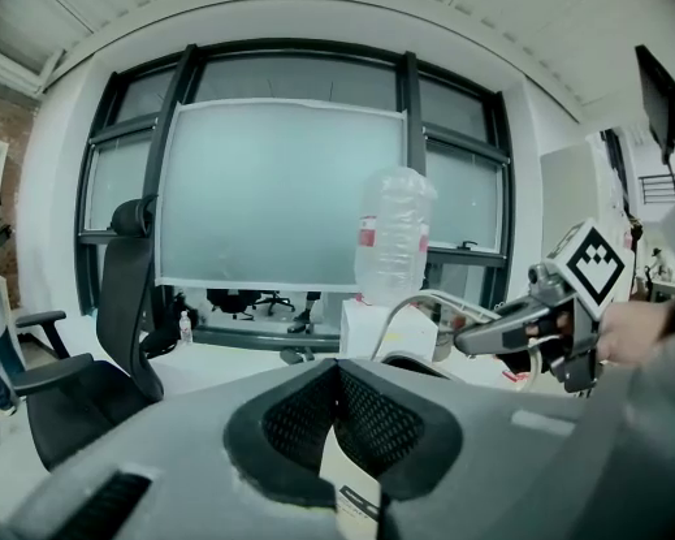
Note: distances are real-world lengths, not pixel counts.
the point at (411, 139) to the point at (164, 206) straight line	168.7 centimetres
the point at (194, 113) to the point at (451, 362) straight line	241.9 centimetres
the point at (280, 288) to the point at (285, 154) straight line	84.3 centimetres
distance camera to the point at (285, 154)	109.0 centimetres
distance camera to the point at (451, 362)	110.2 centimetres
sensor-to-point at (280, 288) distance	120.9 centimetres
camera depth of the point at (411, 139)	106.9 centimetres
